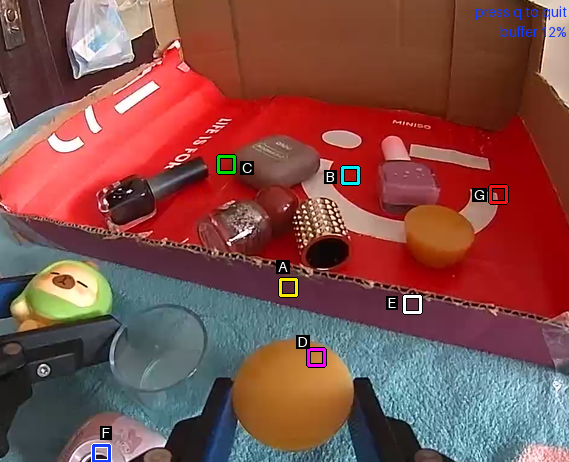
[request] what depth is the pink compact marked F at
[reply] Approximately 3.8 inches.
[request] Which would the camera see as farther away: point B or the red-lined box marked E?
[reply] Point B.
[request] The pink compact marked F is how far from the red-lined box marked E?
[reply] Approximately 4.7 inches.
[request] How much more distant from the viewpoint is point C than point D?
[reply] Approximately 6.4 inches.
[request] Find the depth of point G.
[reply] Approximately 9.0 inches.
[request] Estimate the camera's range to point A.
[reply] Approximately 5.8 inches.
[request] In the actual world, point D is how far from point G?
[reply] Approximately 7.6 inches.
